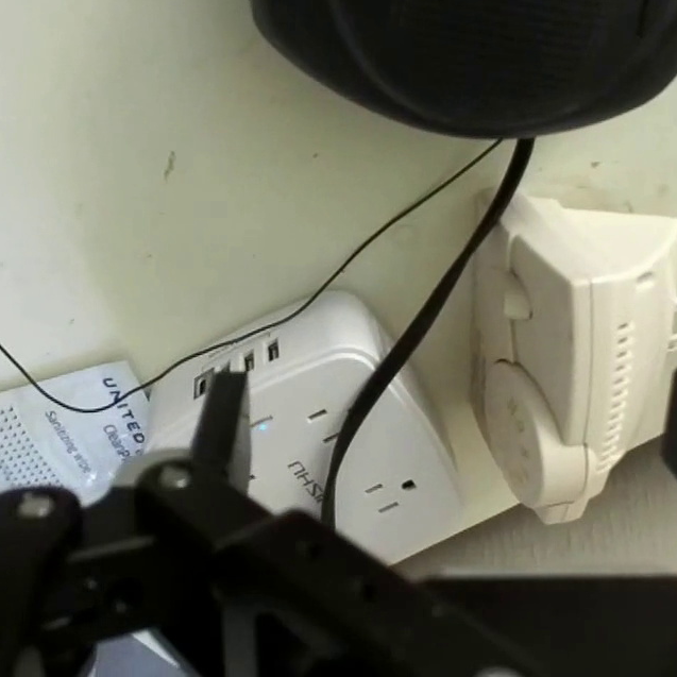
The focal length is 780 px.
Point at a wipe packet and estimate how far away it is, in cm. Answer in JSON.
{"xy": [41, 433], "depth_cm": 31.8}
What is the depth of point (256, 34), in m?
0.243
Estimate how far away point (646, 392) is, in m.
0.262
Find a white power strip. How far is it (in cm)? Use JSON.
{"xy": [291, 402], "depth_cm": 27.6}
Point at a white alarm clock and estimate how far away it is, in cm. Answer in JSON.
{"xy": [573, 337], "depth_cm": 23.9}
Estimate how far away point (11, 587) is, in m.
0.092
